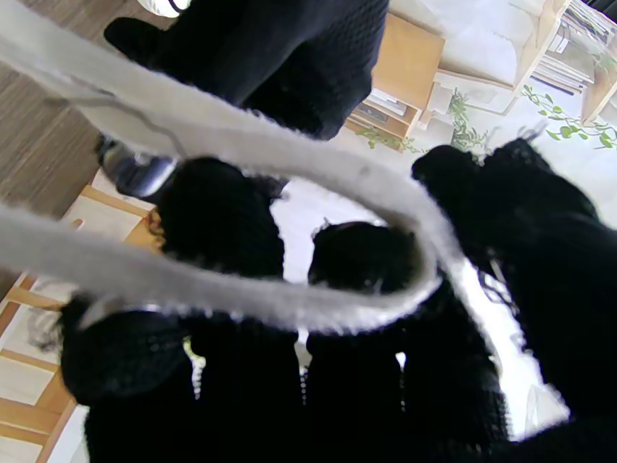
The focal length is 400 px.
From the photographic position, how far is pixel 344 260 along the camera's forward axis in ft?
0.278

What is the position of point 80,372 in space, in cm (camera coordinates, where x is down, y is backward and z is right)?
(2.6, -7.2, -4.2)

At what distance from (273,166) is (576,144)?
0.719 metres

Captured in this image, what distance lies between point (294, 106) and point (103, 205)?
311 millimetres

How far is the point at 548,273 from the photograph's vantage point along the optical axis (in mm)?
62

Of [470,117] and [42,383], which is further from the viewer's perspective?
[470,117]

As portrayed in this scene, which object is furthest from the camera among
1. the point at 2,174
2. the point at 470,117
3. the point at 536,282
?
the point at 470,117

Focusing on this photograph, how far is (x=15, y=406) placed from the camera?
30.8 centimetres

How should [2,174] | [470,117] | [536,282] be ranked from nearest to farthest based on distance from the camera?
1. [536,282]
2. [2,174]
3. [470,117]

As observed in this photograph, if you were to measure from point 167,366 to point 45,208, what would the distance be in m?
0.339

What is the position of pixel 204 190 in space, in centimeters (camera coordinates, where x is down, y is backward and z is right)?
(-0.8, -8.1, -2.1)

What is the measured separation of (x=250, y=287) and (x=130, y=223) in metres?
0.348

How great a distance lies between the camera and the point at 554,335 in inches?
2.38

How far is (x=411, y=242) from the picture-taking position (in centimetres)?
8.5

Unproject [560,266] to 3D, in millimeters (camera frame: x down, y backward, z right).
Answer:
(5, -61, 39)

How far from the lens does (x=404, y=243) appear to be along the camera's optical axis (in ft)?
0.278

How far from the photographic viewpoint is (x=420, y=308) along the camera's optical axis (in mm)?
85

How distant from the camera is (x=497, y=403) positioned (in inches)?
3.38

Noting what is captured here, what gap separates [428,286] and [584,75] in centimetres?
80.8

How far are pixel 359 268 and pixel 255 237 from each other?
2.3 cm

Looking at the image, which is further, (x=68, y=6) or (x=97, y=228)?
(x=97, y=228)

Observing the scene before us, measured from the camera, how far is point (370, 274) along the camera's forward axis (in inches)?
3.28

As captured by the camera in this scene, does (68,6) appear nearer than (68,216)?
Yes
